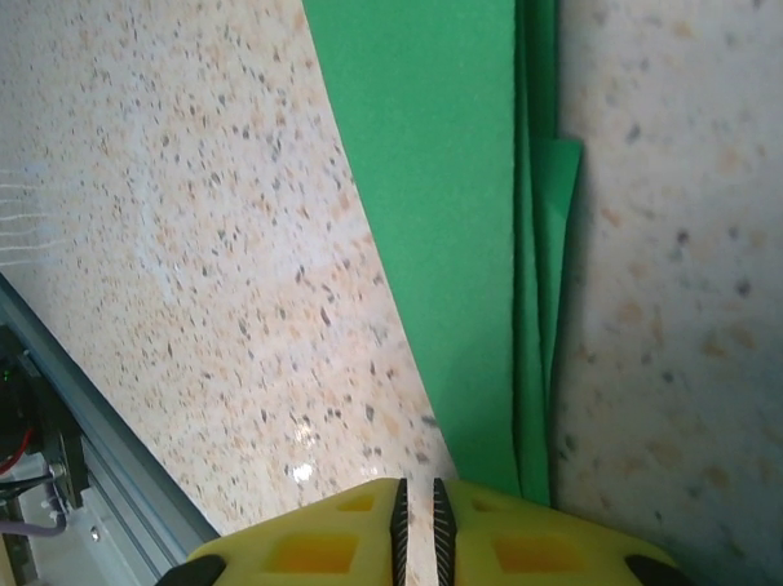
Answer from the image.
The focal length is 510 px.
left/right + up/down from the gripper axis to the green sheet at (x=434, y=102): right by 0.1 cm; up by 6.7 cm
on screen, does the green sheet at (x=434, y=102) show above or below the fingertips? above
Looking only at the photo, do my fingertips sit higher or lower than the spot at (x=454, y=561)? higher
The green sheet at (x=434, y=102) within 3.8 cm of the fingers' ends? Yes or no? no
